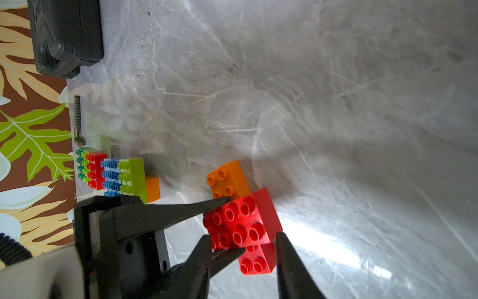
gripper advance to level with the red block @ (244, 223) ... 2.5 cm
